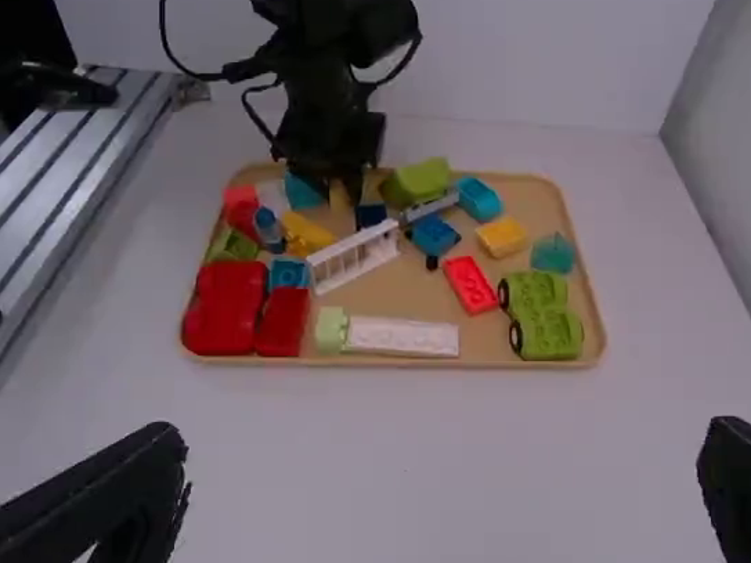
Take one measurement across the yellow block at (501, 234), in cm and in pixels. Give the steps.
True size ≈ 3.9 cm
Edges: (495, 220), (509, 253)
Size in pixels = sqrt((509 - 495)^2 + (253 - 220)^2) = 36 px
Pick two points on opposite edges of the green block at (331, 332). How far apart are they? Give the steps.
True size ≈ 3.7 cm
Edges: (331, 307), (331, 352)
Size in pixels = 352 - 307 = 45 px
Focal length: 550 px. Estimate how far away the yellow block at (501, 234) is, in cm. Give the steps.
Depth = focal length * true size / size in pixels = 550 * 3.9 / 36 = 59.6 cm
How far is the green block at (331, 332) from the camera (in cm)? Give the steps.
Depth = focal length * true size / size in pixels = 550 * 3.7 / 45 = 45.2 cm
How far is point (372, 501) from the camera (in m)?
0.389
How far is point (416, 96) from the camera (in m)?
0.731
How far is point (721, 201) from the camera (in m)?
0.652
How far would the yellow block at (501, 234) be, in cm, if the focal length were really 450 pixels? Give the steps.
Depth = focal length * true size / size in pixels = 450 * 3.9 / 36 = 48.8 cm
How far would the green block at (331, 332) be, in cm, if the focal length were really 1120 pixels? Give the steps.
Depth = focal length * true size / size in pixels = 1120 * 3.7 / 45 = 92.1 cm
